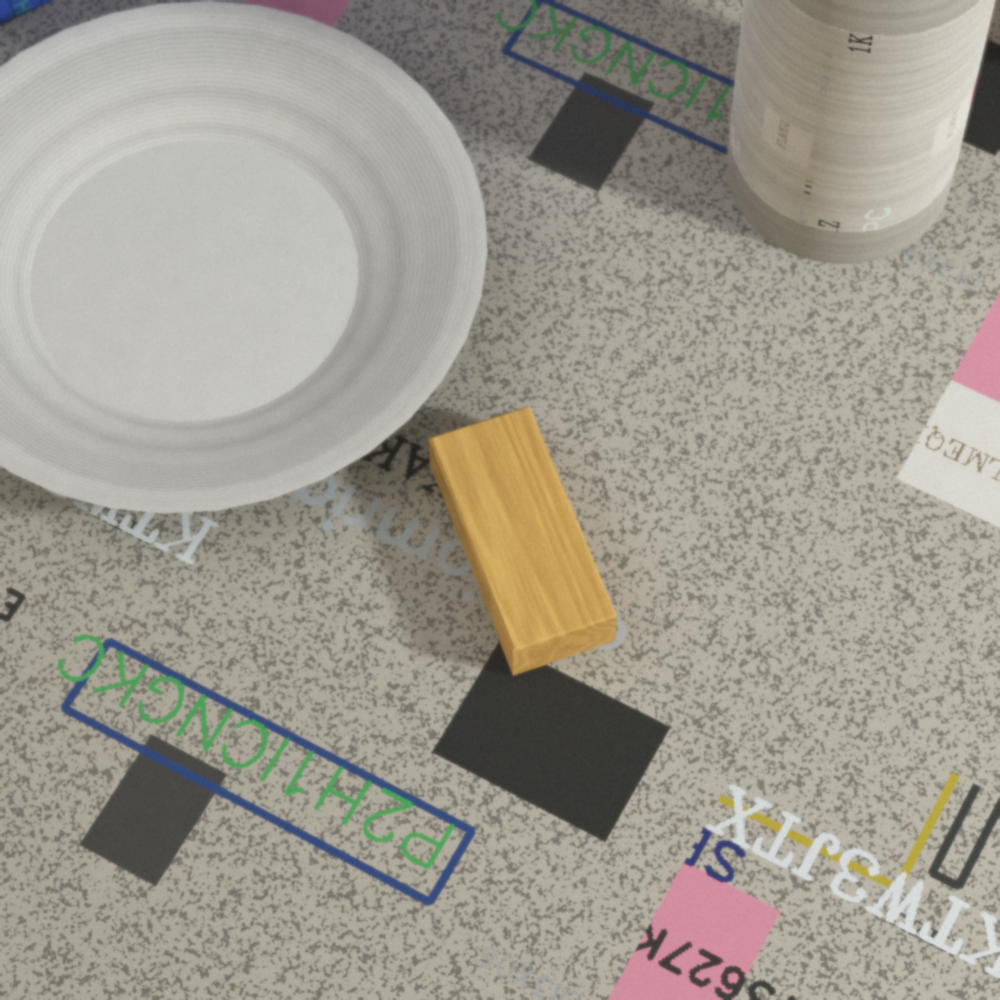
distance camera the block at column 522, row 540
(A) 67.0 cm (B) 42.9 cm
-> A
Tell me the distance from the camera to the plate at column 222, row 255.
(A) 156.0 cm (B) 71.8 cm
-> B
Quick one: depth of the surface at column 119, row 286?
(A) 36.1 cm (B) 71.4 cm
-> B
